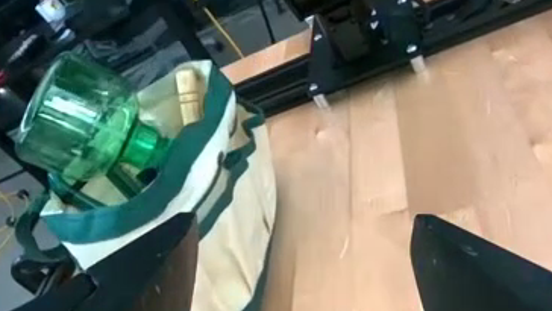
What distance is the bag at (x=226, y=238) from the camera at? 33.6 centimeters
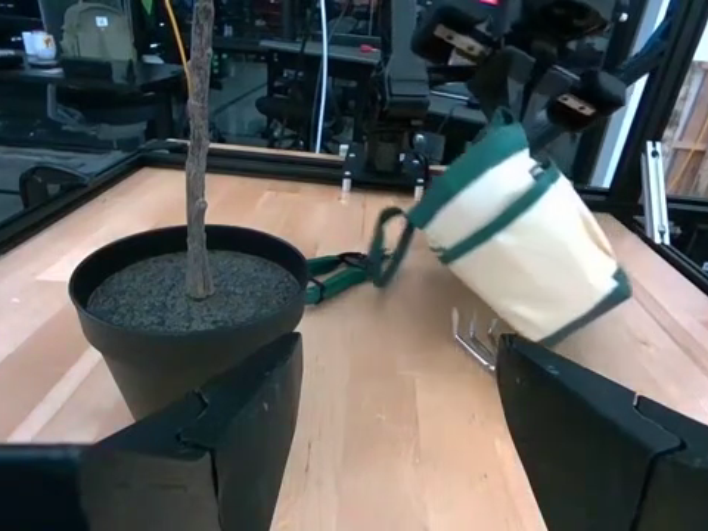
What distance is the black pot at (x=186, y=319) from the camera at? 24.6 centimeters
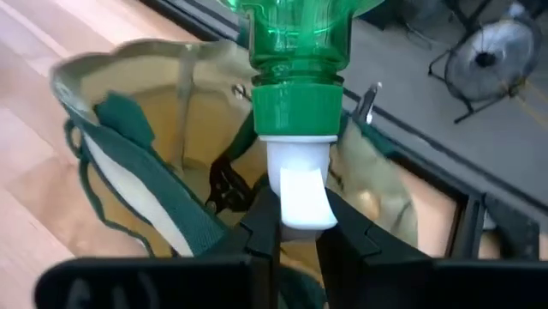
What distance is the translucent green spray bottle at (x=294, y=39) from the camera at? 8.9 centimeters
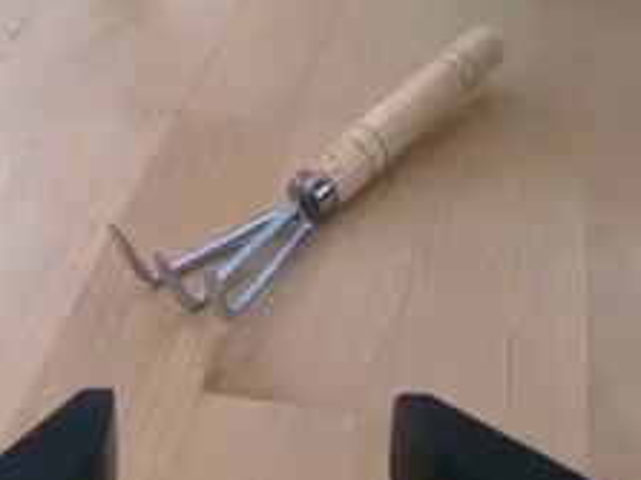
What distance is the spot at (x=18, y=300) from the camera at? 26.0 centimeters
